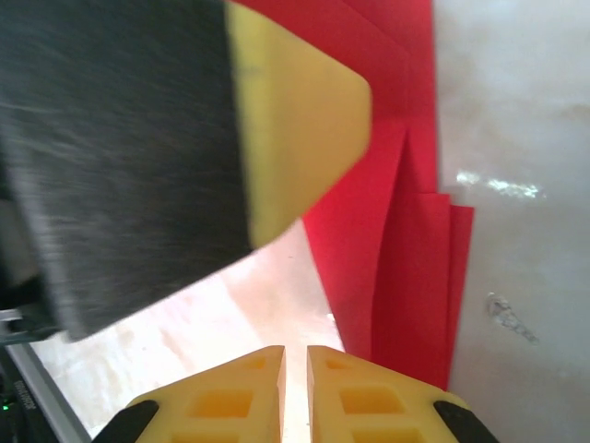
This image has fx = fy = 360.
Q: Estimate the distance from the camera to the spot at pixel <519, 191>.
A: The camera's distance to the spot at pixel <519, 191> comes out to 77 mm.
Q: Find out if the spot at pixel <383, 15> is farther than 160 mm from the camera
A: no
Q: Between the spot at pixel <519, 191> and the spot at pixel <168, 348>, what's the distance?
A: The real-world distance between the spot at pixel <519, 191> and the spot at pixel <168, 348> is approximately 159 mm.
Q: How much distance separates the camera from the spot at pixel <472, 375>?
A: The distance from the camera to the spot at pixel <472, 375> is 86 mm.
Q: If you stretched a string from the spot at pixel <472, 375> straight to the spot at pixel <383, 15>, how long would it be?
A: The 3D distance between the spot at pixel <472, 375> and the spot at pixel <383, 15> comes to 91 mm.
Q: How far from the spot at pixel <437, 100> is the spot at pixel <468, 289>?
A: The distance of the spot at pixel <468, 289> from the spot at pixel <437, 100> is about 45 mm.
